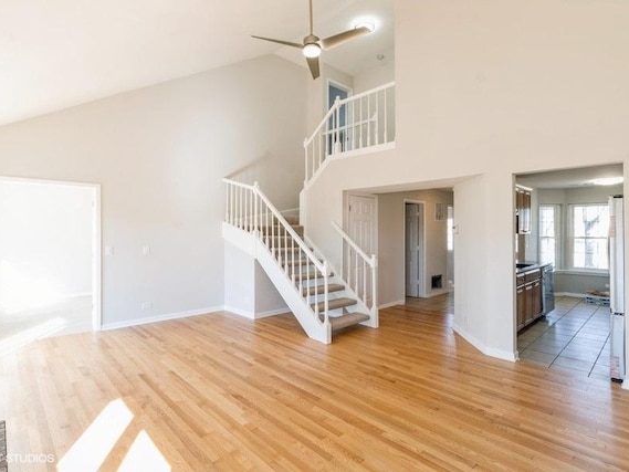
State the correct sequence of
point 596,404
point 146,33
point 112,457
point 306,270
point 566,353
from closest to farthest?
point 112,457, point 596,404, point 146,33, point 566,353, point 306,270

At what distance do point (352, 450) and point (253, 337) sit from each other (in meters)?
2.73

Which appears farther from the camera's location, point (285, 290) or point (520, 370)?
point (285, 290)

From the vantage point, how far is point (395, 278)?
6852 millimetres

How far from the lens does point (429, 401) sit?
116 inches

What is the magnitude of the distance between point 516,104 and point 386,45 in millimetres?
4295

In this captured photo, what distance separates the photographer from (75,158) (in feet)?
16.0

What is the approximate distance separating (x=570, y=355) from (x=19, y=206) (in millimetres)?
10142

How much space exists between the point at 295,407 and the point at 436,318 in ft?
11.9

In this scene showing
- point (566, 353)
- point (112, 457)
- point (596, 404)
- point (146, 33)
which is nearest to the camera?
point (112, 457)

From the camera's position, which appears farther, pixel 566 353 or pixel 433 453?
pixel 566 353

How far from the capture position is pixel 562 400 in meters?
2.95

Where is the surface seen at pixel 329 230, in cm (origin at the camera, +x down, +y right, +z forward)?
(-9, 26, 588)

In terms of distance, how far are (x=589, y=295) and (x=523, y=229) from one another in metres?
2.75

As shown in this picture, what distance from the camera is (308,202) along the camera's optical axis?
20.5 feet

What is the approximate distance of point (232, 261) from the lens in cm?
629

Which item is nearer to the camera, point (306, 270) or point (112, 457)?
point (112, 457)

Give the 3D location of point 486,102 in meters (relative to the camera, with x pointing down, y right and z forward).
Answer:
(-1.52, 1.96, 3.90)

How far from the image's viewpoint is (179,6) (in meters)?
3.36

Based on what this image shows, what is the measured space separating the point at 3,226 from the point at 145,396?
664 centimetres

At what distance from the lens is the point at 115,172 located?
5.25m

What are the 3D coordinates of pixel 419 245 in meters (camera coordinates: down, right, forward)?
(0.22, 2.35, 7.69)

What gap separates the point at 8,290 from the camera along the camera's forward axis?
281 inches
